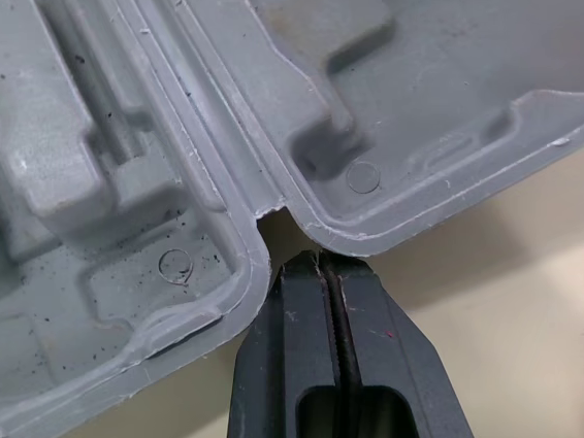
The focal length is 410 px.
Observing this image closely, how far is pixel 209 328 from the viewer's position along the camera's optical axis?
0.074m

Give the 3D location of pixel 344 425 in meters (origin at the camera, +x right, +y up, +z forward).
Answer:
(0.008, -0.032, 0.062)

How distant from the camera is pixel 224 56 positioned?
9.1 centimetres

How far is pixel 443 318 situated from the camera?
101 mm

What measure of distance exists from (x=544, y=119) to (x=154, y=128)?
8.1cm

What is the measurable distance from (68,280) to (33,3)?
2.62 inches

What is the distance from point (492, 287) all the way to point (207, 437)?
0.080 meters

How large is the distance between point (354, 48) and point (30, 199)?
0.268 feet

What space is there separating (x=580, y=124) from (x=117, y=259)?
0.336ft

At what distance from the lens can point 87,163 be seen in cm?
8.3

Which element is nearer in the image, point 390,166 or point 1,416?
point 1,416

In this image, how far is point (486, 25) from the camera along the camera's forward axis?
4.32 inches

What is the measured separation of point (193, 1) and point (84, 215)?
5.6 centimetres

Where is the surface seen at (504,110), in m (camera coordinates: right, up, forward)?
(0.050, 0.026, 0.096)

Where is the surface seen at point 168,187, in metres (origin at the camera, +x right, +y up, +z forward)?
(-0.027, 0.007, 0.087)

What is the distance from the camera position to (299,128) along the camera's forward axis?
0.284ft

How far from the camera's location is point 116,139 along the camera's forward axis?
3.63 inches

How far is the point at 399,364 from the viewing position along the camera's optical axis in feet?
0.200

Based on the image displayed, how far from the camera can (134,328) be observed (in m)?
0.089

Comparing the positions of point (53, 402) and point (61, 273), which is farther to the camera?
point (61, 273)
